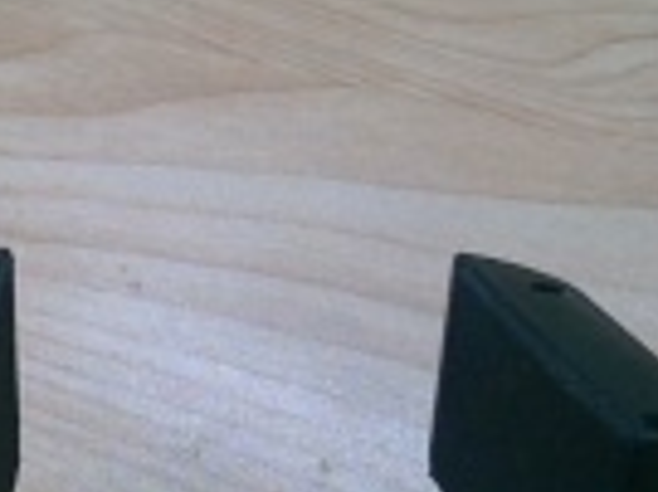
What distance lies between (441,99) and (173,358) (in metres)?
0.068

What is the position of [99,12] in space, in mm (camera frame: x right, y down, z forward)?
(-48, -49, 219)

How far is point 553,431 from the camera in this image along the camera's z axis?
86mm

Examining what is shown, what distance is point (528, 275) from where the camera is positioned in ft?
0.336

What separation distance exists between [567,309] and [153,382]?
3.32 inches

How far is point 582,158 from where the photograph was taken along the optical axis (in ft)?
0.604

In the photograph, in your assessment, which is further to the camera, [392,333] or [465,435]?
[392,333]

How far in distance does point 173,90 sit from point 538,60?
6.6 cm

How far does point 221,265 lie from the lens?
17.6cm

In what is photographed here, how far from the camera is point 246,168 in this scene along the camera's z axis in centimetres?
18.9

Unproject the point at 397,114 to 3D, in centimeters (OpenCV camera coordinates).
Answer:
(1.1, -2.3, 19.4)

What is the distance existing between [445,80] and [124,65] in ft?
0.204

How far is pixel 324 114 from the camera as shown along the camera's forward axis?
0.642ft

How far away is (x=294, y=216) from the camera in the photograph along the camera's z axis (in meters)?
0.181

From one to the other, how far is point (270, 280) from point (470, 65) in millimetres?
57

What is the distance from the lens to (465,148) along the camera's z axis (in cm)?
18.8

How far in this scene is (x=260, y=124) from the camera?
0.195 metres

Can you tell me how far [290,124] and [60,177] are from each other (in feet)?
0.141

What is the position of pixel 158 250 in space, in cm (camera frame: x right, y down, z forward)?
(-3.0, 0.1, 17.9)
